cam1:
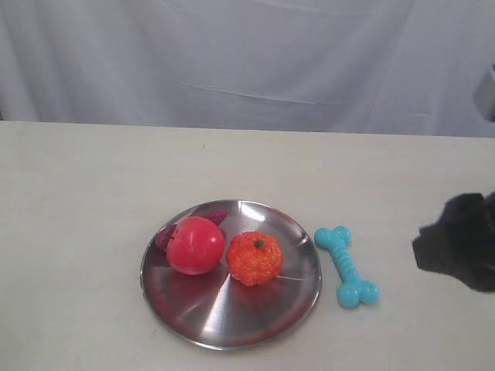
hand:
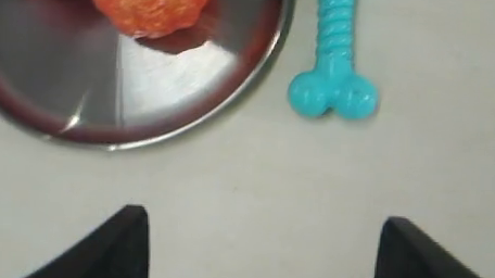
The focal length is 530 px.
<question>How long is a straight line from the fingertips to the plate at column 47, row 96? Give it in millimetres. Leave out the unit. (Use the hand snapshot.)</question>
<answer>322</answer>
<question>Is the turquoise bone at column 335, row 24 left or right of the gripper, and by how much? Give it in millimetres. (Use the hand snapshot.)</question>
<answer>59 to the right</answer>
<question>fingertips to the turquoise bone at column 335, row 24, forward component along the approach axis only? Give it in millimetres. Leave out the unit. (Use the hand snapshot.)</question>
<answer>269</answer>
